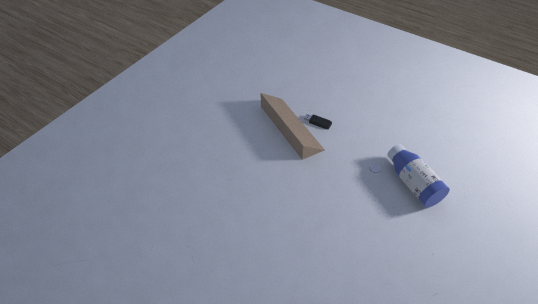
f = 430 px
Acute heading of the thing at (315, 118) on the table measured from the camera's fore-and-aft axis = 62 degrees
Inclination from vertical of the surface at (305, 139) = 53 degrees
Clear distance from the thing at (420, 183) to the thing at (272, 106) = 10.6 centimetres
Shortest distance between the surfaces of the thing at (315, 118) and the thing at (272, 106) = 0.7 centimetres
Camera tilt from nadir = 41 degrees
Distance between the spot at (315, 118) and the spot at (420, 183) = 22.7 centimetres
